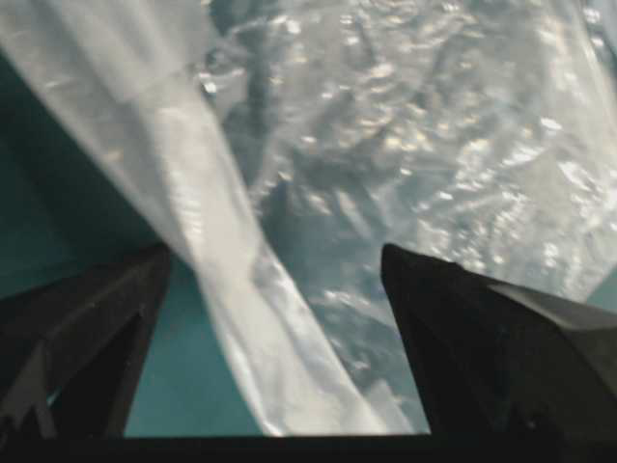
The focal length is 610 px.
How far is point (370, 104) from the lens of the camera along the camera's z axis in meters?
0.22

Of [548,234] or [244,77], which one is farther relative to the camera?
[548,234]

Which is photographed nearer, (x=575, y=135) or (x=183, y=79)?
(x=183, y=79)

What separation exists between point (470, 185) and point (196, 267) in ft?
0.39

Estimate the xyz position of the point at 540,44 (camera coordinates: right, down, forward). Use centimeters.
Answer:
(10.0, -8.0, 26.4)

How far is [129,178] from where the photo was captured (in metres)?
0.17

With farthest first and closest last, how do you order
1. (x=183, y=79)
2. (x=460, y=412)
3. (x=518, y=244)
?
(x=518, y=244) > (x=183, y=79) > (x=460, y=412)

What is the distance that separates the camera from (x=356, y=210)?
0.710ft

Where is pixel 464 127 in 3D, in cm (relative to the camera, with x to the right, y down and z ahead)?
(6.1, -4.1, 24.2)

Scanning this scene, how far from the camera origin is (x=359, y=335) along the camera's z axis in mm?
221

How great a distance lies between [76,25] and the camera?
160 mm

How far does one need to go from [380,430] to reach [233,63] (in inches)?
5.57

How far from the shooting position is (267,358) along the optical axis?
200 millimetres

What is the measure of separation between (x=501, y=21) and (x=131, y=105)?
6.25 inches

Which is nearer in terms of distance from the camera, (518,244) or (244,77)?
(244,77)

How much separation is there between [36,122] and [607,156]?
0.840ft

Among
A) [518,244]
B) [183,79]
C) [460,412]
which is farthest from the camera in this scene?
[518,244]

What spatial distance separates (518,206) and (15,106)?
198 millimetres

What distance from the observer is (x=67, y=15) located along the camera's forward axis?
6.25 inches

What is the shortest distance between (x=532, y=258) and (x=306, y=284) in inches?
4.62

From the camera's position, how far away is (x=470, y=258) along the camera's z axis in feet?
0.82

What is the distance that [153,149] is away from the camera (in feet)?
0.57

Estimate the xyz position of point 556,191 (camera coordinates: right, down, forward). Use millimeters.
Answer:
(111, -18, 276)
